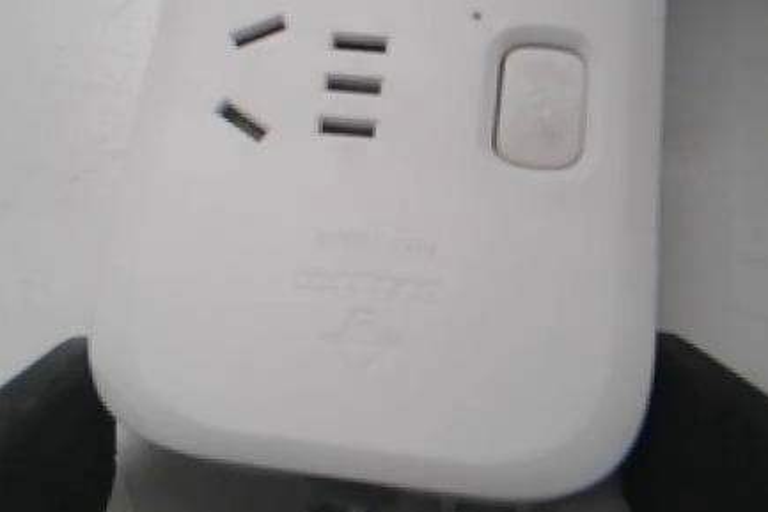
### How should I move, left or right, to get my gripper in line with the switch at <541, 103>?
Right.

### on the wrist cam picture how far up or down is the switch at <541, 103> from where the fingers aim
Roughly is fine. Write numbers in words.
Up: five centimetres.

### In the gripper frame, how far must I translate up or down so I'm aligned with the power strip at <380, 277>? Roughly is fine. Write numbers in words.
Up: three centimetres.

